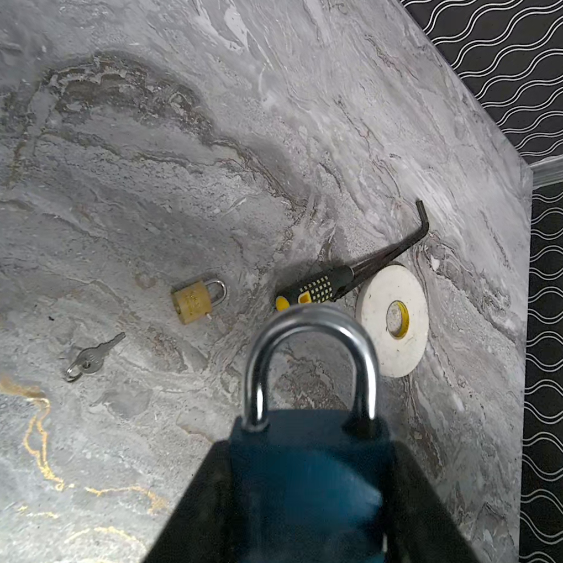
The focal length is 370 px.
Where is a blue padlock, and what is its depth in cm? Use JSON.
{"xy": [308, 459], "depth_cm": 8.0}
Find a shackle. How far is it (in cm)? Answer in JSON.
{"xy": [305, 317], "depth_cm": 8.3}
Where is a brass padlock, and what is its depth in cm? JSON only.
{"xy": [194, 303], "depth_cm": 28.0}
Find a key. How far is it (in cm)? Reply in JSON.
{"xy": [87, 363], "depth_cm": 24.2}
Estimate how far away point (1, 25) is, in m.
0.233
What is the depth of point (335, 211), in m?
0.399
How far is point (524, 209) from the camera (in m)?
0.722
